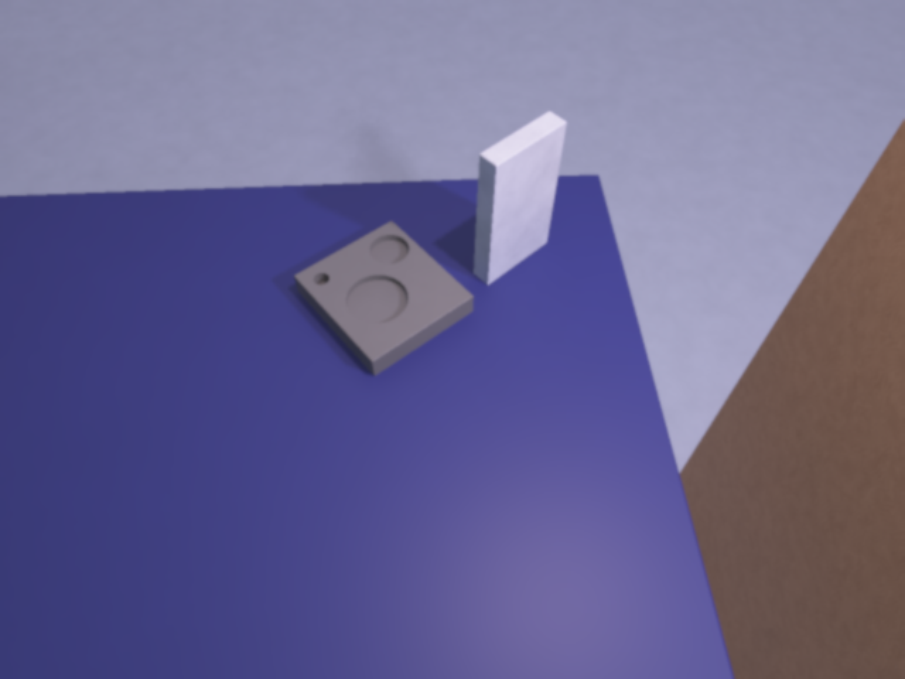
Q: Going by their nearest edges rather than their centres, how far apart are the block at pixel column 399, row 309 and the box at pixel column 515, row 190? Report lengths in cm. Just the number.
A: 2.8
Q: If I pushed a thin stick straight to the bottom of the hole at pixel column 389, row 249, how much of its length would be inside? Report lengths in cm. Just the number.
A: 0.7
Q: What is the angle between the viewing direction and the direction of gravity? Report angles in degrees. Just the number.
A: 36
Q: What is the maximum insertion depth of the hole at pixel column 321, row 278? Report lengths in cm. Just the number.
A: 1.2
